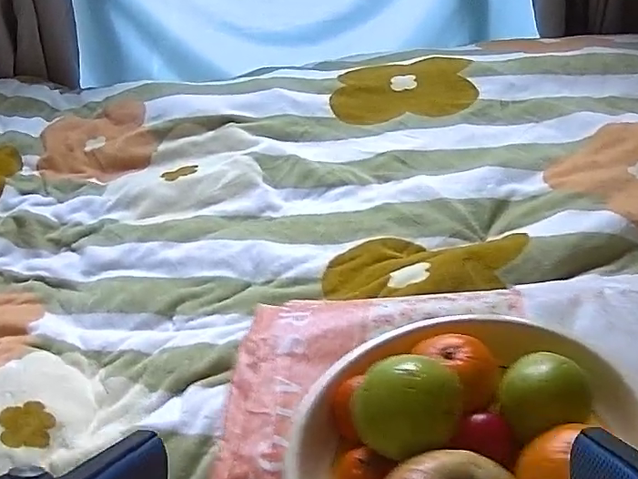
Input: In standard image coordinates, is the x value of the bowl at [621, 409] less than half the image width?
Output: no
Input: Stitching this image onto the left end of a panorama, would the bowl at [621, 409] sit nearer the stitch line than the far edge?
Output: yes
